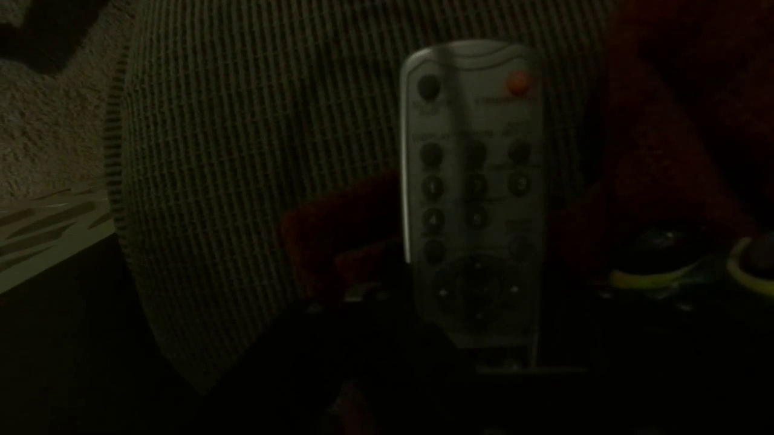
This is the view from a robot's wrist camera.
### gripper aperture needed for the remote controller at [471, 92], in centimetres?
5

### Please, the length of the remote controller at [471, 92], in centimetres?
10

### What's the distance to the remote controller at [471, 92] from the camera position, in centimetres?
14

